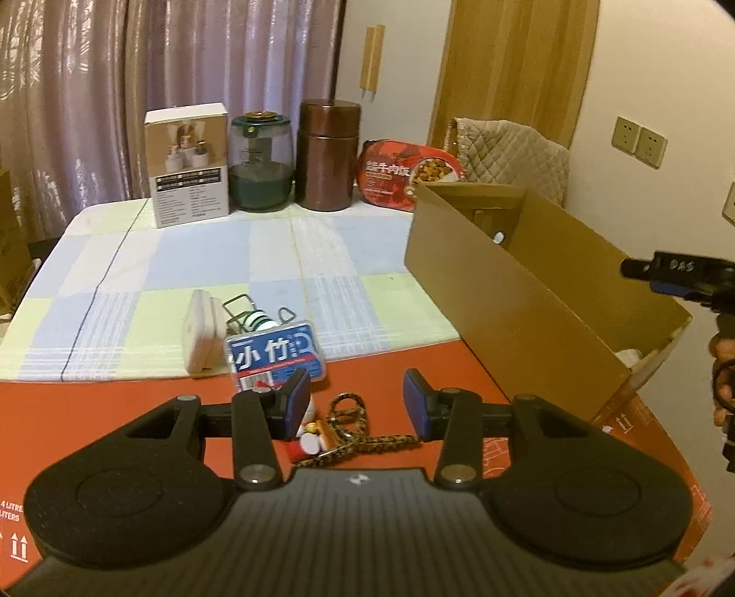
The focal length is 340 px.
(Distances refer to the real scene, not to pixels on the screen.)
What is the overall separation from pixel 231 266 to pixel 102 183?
4.133ft

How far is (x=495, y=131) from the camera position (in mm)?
678

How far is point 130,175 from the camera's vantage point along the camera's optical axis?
1160 mm

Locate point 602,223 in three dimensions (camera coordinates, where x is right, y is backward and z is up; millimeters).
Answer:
(684, -785, 198)

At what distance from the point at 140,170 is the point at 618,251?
1.528 m

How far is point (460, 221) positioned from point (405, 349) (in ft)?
0.495

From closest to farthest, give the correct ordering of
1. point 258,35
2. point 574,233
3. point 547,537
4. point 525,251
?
point 547,537
point 574,233
point 525,251
point 258,35

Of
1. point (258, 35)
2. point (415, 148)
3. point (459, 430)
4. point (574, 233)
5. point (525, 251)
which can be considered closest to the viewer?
point (459, 430)

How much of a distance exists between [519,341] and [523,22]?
770 mm

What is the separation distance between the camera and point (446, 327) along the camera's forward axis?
0.402 m

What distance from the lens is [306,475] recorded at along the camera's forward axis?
0.061 m

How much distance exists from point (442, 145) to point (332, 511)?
77.8cm

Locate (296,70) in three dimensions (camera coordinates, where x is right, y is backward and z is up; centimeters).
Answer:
(-26.3, -119.0, 91.7)

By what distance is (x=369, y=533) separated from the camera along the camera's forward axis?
0.151 ft

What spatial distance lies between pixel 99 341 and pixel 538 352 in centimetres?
45.1

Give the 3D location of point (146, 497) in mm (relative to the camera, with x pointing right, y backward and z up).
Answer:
(-40, -46, -38)

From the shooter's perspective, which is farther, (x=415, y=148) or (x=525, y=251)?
(x=415, y=148)

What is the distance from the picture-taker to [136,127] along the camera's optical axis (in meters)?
1.014

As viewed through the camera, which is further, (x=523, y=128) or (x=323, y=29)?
(x=323, y=29)

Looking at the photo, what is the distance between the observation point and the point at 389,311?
412 mm

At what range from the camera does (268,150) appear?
1.685 ft

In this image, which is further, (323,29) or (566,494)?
(323,29)

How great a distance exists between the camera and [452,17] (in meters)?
0.525
